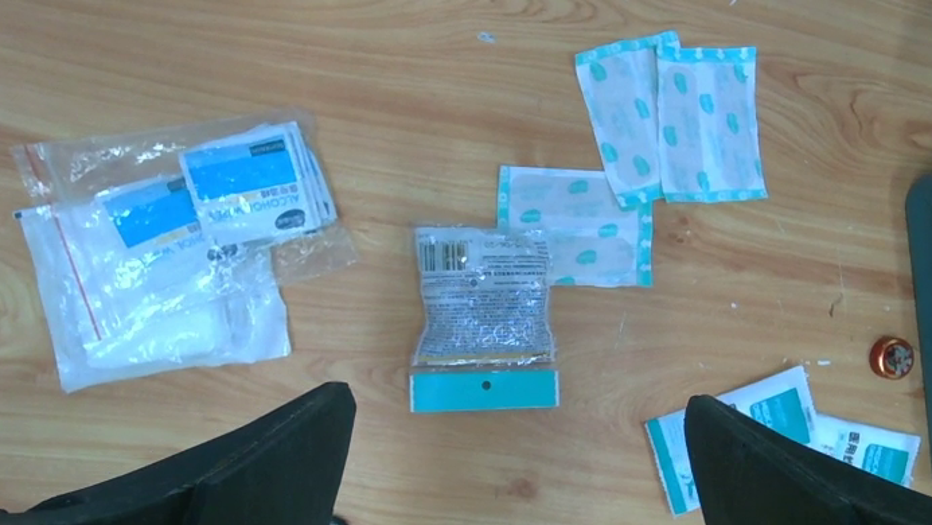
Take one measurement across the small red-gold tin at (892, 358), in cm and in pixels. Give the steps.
Actual size ≈ 2.7 cm
Edge pixels: (870, 358), (913, 358)
Apparent size = 913 − 870 = 43 px
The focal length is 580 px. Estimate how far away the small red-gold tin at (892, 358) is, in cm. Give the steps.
Distance from the camera = focal length × actual size ÷ apparent size = 580 × 2.7 ÷ 43 = 36.4 cm
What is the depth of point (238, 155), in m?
0.272
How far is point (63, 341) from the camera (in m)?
0.274
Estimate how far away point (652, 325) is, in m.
0.333
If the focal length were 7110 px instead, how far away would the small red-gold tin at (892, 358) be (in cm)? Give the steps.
Distance from the camera = focal length × actual size ÷ apparent size = 7110 × 2.7 ÷ 43 = 446.4 cm
